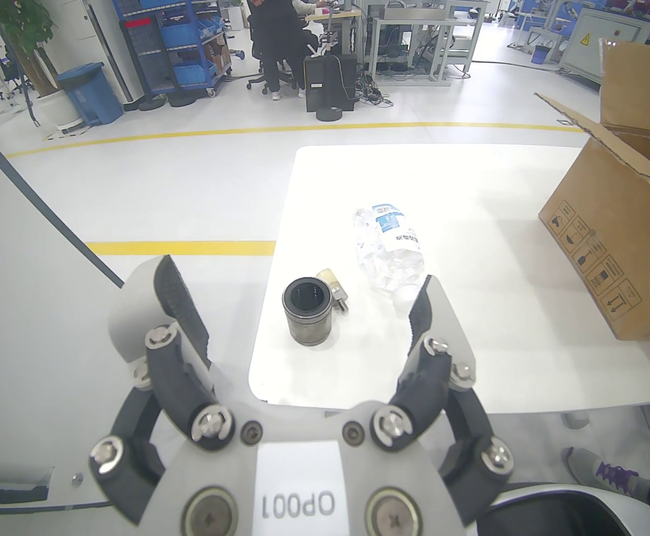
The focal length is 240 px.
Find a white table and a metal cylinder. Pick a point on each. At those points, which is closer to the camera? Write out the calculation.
White table: at (456, 173), depth ≈ 50.7 cm
Metal cylinder: at (309, 314), depth ≈ 23.6 cm
Depths: 23.6 < 50.7
Closer to the camera: metal cylinder
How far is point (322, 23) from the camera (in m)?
2.193
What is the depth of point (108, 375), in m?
0.419
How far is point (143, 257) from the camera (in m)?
1.252
